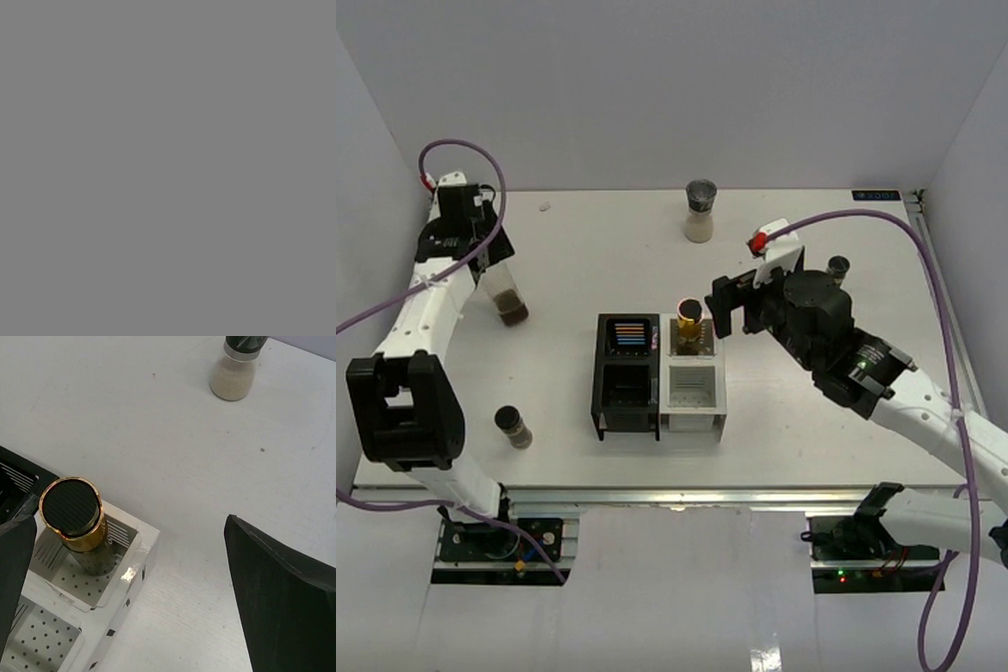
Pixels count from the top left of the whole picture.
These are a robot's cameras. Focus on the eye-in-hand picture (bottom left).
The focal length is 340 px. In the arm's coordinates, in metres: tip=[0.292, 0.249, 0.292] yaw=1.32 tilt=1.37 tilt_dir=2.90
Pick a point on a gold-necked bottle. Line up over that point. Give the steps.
Gold-necked bottle: at (72, 518)
Spot straight below the gripper: (142, 611)
Offset right in the picture ≈ -0.045 m
Offset up in the picture ≈ 0.035 m
Picture right, in the arm's axes = (cos(yaw), sin(yaw)) = (cos(1.32), sin(1.32)) = (0.248, 0.969)
Picture up, in the arm's axes = (-sin(yaw), cos(yaw)) = (-0.969, 0.248)
Move = offset right × picture right + offset up × picture up = -0.045 × (0.248, 0.969) + 0.035 × (-0.969, 0.248) = (-0.045, -0.035) m
Target = tip + move = (0.292, 0.249) + (-0.045, -0.035) = (0.247, 0.214) m
Length of the move = √((-0.045)² + (-0.035)²) = 0.057 m
Lined up to begin with (within 0.02 m)? 0.057 ≥ 0.02, so no
